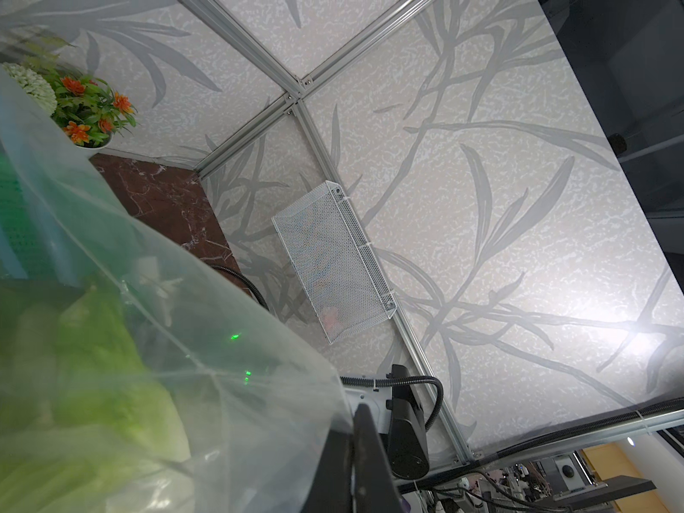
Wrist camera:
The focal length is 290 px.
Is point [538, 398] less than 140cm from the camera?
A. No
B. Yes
B
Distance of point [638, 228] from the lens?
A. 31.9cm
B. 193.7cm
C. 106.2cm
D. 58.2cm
D
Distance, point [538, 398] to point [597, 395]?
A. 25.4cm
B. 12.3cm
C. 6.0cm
B
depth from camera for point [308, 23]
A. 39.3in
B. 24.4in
B
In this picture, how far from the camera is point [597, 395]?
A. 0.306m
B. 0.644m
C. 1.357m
B
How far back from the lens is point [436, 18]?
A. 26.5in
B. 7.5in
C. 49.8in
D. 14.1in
A
